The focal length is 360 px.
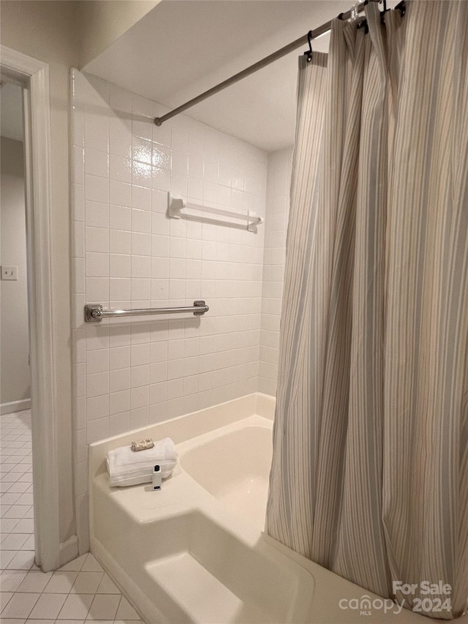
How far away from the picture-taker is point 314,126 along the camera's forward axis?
3.50ft

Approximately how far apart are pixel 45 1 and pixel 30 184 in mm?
678

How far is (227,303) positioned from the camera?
2139 mm

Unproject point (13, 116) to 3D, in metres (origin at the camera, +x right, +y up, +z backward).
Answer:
(-1.53, 1.35, -2.47)

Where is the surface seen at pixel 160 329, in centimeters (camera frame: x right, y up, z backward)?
(-37, -9, -180)

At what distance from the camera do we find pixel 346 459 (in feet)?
3.20

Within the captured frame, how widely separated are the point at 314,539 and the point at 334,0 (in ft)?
5.20

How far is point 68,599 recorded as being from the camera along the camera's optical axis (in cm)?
138

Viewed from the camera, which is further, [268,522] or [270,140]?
[270,140]

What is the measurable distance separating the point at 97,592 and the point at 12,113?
2.80 meters

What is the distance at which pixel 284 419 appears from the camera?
112 cm

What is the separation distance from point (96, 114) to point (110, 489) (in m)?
1.58

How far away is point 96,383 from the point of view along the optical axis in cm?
158

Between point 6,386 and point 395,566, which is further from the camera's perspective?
point 6,386

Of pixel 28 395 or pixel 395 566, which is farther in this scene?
pixel 28 395

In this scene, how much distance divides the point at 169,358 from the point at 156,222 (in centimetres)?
68

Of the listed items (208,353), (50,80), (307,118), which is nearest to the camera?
(307,118)

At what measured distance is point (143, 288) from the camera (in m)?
1.71

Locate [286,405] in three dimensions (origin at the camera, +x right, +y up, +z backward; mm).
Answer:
(164, -294, -1119)

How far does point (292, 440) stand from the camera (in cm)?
110

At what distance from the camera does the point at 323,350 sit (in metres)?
1.03

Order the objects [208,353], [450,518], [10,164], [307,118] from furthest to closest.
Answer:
[10,164]
[208,353]
[307,118]
[450,518]

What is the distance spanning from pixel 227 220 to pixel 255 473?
1.51 metres
